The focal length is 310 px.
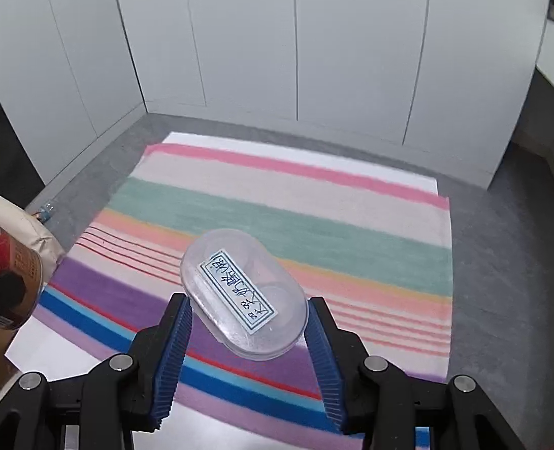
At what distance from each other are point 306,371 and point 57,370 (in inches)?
12.25

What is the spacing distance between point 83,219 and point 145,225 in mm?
853

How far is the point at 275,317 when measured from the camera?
0.109 meters

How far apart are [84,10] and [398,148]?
150.9 cm

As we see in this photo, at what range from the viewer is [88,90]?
3.820 feet

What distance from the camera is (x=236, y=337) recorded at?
0.353ft

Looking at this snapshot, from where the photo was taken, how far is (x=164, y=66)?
1.325 metres

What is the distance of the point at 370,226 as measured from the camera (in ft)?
1.458

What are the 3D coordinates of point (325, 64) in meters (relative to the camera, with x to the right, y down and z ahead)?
(0.196, -0.605, 1.073)

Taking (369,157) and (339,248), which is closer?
(339,248)

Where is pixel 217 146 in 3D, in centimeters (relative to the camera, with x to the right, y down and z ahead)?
(-11.3, -15.0, 57.7)

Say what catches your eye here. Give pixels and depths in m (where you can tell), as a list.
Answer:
- cloth (294, 213): 0.464 m
- clear oval plastic box (243, 292)

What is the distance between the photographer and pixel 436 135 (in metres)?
1.096

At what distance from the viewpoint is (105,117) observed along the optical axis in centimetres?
133.0

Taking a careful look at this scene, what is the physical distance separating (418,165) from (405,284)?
3.314 feet

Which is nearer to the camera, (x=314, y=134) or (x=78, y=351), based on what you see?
(x=78, y=351)

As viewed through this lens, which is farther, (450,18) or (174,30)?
(174,30)

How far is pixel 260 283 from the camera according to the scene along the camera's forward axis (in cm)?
11.5
